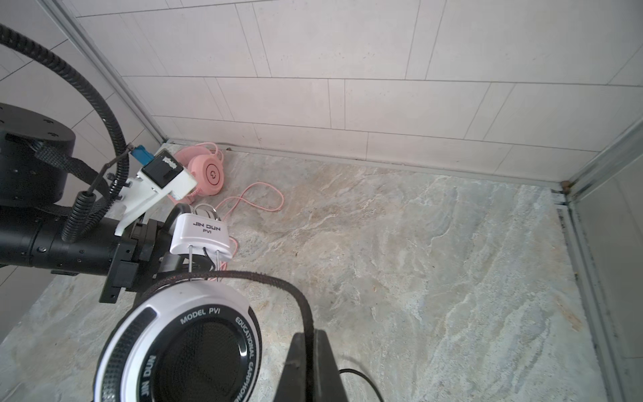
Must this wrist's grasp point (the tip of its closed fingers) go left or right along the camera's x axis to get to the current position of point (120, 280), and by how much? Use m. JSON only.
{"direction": "left", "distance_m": 0.183}

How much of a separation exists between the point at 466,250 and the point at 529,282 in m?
0.11

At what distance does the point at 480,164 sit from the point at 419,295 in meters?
0.35

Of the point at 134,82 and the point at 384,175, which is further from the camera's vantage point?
the point at 134,82

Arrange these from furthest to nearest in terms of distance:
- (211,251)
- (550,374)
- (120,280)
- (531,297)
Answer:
1. (531,297)
2. (550,374)
3. (120,280)
4. (211,251)

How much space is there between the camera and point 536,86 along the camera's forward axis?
400mm

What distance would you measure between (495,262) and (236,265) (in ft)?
1.75

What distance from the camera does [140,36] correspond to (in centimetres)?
55.0

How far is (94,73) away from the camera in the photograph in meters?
0.64

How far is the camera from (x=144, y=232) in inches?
9.45

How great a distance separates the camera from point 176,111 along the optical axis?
2.354 feet

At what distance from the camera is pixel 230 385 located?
0.14 m

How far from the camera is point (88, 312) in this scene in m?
0.51

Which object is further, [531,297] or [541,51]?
[531,297]

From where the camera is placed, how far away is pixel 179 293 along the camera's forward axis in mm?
151

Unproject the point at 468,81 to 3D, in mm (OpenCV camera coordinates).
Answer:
(297, -236, 424)

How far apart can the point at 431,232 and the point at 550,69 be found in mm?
316

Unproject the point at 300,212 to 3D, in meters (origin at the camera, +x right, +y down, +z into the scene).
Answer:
(-0.024, -0.007, 0.565)

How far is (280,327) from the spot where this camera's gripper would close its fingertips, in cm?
37.8

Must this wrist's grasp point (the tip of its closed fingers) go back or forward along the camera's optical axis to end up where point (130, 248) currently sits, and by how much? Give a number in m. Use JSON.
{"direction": "forward", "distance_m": 0.123}

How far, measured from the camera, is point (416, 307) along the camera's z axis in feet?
1.38

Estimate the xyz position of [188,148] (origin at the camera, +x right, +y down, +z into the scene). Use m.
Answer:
(-0.369, -0.192, 0.687)

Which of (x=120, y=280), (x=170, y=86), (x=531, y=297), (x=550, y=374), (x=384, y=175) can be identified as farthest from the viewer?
(x=170, y=86)

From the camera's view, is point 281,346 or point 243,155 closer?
point 281,346

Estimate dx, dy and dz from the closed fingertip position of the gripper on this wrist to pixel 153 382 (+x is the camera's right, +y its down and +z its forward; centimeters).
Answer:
(-8.3, 3.3, 2.7)

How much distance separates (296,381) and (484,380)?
0.45 m

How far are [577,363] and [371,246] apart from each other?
0.35 metres
